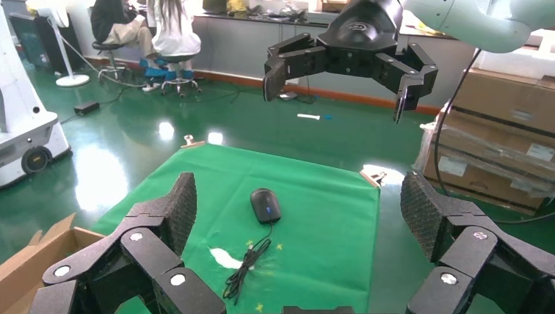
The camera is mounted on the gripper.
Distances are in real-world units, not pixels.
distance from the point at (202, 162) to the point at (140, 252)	32.9 inches
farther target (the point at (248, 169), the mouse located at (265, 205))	The point at (248, 169)
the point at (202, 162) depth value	36.0 inches
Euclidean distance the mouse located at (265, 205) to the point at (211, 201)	5.6 inches
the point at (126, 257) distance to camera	4.0 inches
